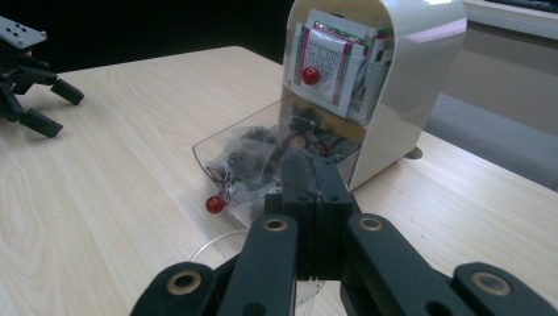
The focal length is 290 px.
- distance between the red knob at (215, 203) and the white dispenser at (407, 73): 213mm
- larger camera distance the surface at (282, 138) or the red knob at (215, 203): the surface at (282, 138)
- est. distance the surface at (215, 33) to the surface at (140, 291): 786mm
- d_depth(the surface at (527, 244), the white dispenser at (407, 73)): 52mm
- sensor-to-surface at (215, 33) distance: 851mm
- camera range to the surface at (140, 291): 233mm
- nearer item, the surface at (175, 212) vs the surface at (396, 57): the surface at (396, 57)
